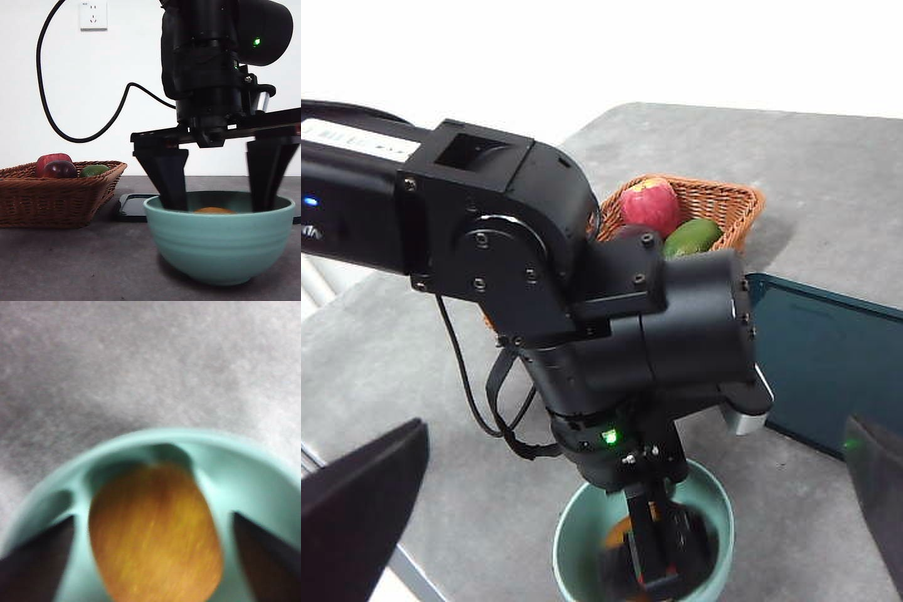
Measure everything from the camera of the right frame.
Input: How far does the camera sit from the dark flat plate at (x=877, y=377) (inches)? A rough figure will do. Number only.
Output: 18
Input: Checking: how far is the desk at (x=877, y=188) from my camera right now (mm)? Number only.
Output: 656
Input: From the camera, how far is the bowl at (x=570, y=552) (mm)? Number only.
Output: 386
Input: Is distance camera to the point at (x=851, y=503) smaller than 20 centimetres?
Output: no
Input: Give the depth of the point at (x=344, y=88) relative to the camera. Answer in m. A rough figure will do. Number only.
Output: 1.37
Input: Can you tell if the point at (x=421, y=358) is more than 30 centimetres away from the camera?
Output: yes
